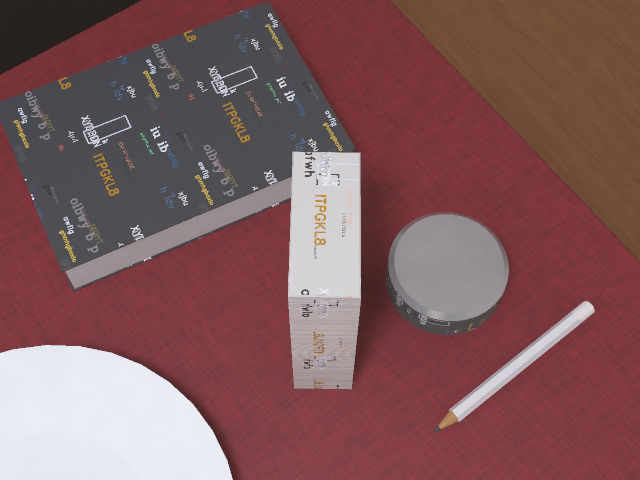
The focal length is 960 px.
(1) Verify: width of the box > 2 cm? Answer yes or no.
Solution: yes
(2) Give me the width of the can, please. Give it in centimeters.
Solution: 8.3 cm
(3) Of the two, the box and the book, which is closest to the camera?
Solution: the box
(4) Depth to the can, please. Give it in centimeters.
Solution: 67.0 cm
